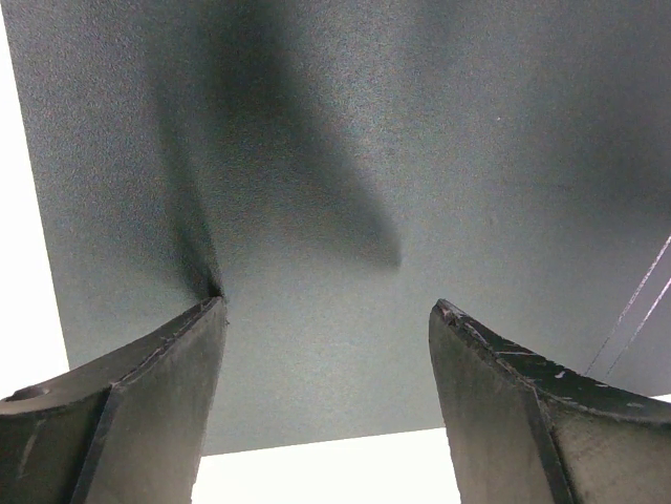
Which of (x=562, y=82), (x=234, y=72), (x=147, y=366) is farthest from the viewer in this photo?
(x=562, y=82)

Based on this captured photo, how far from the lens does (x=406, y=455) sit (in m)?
0.239

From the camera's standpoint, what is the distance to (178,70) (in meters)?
0.110

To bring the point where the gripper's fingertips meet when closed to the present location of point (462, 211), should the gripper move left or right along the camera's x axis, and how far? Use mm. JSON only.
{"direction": "right", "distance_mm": 49}

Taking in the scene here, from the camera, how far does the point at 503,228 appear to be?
0.557ft

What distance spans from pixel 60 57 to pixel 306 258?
87 mm

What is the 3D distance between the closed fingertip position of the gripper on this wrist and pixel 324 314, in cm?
1.9

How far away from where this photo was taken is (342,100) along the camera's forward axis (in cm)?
12.6

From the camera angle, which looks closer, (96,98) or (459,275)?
(96,98)

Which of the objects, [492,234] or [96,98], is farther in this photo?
[492,234]

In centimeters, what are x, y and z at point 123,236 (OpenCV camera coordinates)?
(-6.1, -0.4, 12.9)

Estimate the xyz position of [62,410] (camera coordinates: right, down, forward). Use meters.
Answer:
(-0.037, 0.022, 0.060)

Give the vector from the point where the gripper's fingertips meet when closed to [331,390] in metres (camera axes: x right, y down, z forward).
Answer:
(0.003, 0.039, 0.043)

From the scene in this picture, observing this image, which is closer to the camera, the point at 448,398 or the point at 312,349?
the point at 448,398

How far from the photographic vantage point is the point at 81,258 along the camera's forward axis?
129 millimetres

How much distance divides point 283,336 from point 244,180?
6.5cm

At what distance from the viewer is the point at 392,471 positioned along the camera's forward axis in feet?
0.803

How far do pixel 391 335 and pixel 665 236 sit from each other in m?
0.129

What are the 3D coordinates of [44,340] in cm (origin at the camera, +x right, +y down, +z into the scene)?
(-9.2, 2.8, 13.9)

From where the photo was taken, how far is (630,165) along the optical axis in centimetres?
17.1

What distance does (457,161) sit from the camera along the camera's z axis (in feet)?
0.485

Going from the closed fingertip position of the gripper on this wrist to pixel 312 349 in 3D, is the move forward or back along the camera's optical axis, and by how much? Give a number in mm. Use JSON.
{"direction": "forward", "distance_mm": 27}

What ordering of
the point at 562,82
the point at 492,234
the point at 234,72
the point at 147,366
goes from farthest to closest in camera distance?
the point at 492,234
the point at 562,82
the point at 234,72
the point at 147,366

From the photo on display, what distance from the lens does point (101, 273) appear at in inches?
5.23

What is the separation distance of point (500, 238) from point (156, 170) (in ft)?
0.403

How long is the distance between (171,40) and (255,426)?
0.151 m

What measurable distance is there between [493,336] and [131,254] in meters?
0.103
